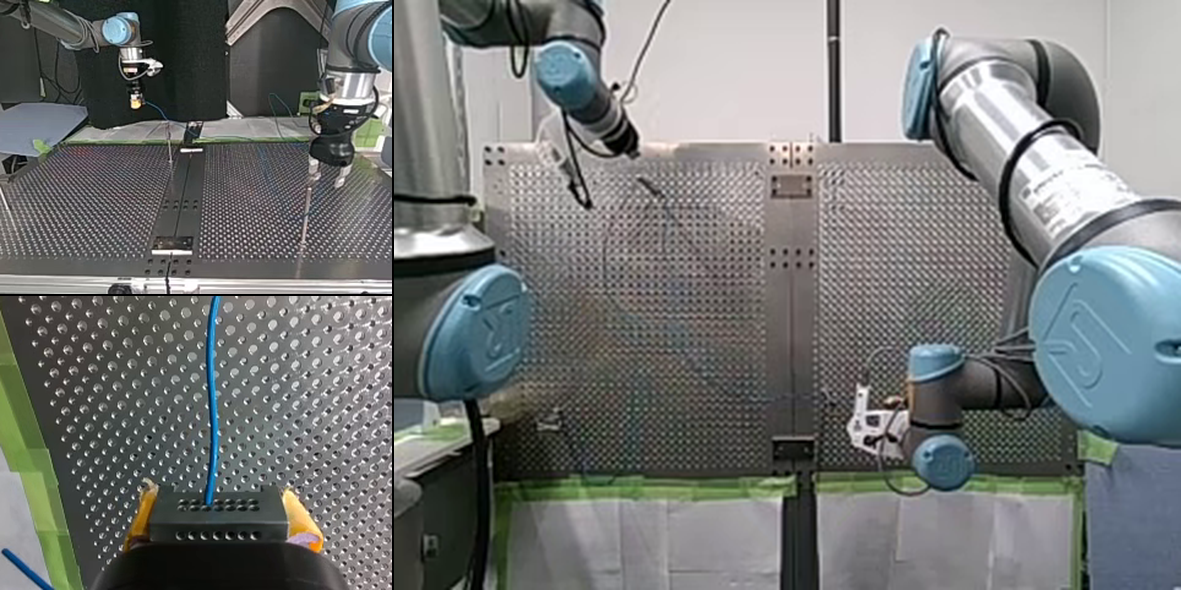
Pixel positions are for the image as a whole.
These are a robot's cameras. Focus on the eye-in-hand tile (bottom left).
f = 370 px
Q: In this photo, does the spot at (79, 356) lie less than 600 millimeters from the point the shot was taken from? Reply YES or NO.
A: YES
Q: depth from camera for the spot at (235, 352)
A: approx. 362 millimeters
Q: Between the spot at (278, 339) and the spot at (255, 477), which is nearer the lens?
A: the spot at (278, 339)
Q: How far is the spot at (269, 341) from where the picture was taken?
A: approx. 354 millimeters
